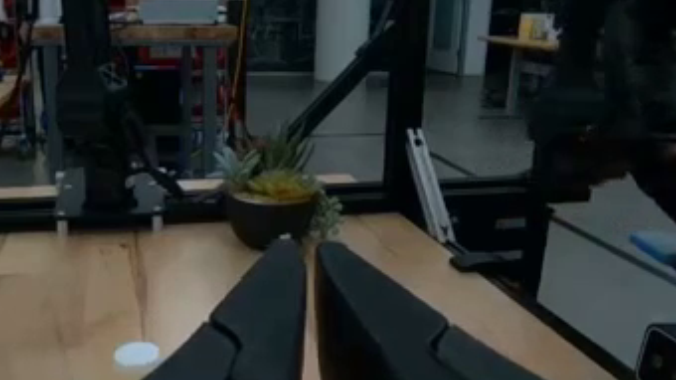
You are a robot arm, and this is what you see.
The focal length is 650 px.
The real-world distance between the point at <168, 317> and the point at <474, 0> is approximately 17.3ft.
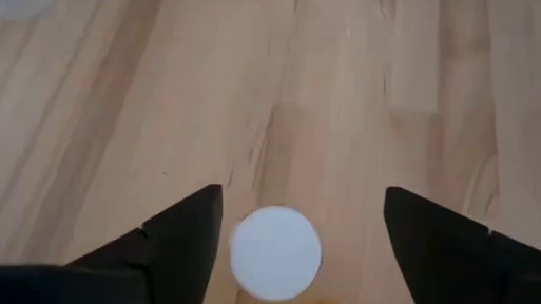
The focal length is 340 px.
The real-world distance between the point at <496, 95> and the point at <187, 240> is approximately 1.0ft.
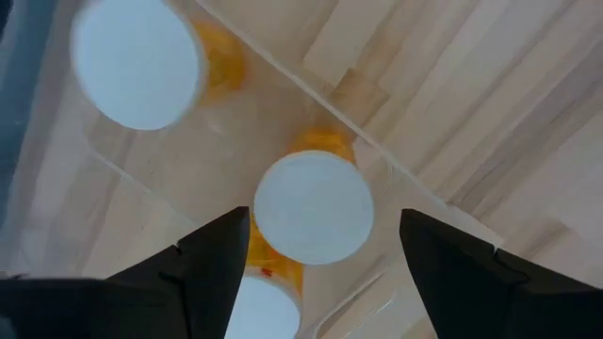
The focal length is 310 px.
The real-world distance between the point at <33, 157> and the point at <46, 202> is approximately 0.1ft.
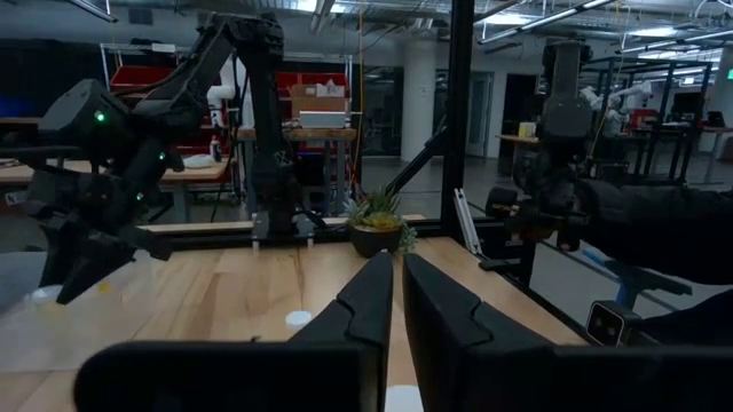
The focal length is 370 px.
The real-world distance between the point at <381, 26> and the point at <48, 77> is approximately 13.4ft.
